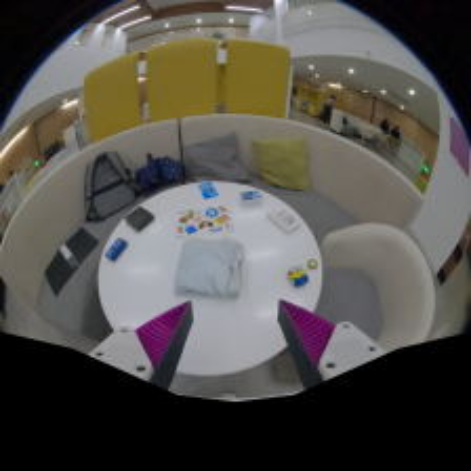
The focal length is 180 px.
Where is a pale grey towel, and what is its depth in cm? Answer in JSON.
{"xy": [209, 263], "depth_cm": 55.4}
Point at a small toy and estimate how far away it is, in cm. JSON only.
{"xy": [301, 274], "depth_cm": 52.3}
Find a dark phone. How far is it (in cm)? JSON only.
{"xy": [139, 217], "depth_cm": 67.9}
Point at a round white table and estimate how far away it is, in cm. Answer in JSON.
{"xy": [238, 326], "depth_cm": 44.6}
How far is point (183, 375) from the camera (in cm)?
82.0
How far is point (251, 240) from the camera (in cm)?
64.4
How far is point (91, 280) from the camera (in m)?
0.748
